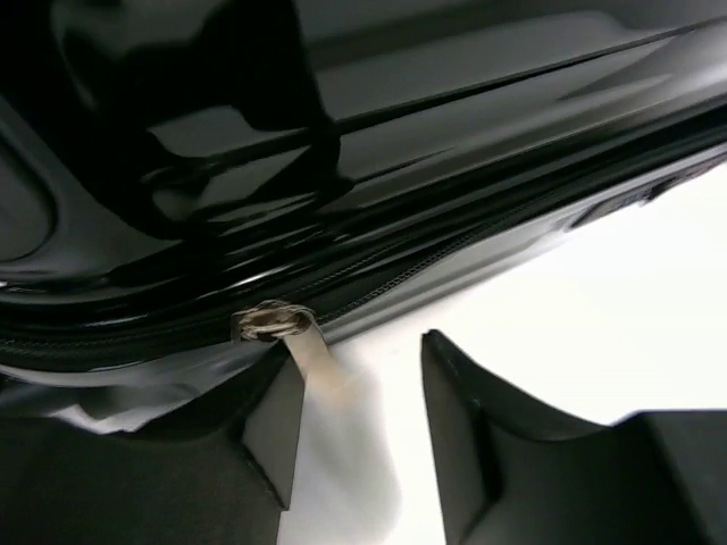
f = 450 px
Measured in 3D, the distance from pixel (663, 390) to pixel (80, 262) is 28.7 centimeters.
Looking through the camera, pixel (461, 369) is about 10.6 centimeters away.
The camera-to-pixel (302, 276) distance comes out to 11.2 centimeters.
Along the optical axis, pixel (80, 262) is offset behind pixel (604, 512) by 4.5 centimeters.
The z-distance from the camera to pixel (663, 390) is 25.3 centimeters.
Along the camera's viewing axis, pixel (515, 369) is 24.3 centimeters out.
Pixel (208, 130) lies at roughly 7.3 centimeters from the camera.
